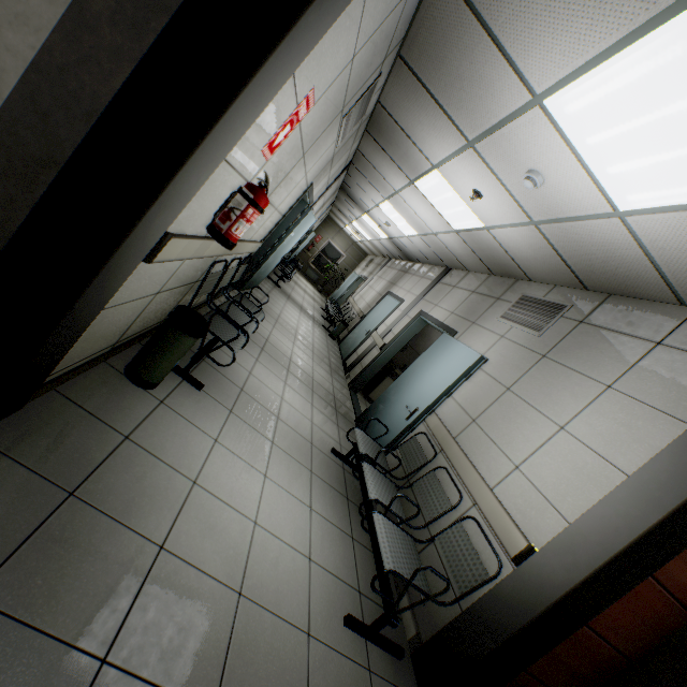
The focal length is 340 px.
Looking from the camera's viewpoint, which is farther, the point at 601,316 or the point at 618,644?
the point at 601,316

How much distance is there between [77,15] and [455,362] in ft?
13.6

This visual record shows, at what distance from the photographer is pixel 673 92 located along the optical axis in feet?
5.29

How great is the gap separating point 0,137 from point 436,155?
375 centimetres

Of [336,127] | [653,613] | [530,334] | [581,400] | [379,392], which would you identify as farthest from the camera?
[379,392]

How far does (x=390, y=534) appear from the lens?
2.59 metres

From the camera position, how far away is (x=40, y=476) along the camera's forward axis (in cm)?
158

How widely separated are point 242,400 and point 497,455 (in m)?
2.49

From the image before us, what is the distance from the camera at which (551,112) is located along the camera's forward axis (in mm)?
2223

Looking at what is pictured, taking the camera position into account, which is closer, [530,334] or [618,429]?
[618,429]

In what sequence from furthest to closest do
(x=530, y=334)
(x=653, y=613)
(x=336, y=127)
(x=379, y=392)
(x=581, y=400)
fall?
(x=379, y=392) > (x=530, y=334) > (x=336, y=127) > (x=581, y=400) > (x=653, y=613)

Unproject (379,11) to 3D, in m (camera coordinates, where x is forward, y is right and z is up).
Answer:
(1.86, 0.19, 1.80)

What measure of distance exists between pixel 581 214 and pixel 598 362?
1.26 metres

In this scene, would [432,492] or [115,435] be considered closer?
[115,435]

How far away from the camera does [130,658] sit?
1.33 metres

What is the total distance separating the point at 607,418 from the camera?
259 cm

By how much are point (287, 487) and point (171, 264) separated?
1.98 metres

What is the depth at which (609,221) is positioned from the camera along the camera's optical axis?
8.55 ft

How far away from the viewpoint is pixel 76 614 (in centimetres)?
131

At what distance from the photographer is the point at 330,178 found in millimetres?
5992

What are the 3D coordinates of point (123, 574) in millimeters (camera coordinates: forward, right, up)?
(1526, -975, -1028)

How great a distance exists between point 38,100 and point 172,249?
2.31 ft

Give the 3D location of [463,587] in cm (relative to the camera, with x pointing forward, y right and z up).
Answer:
(239, 83, -170)
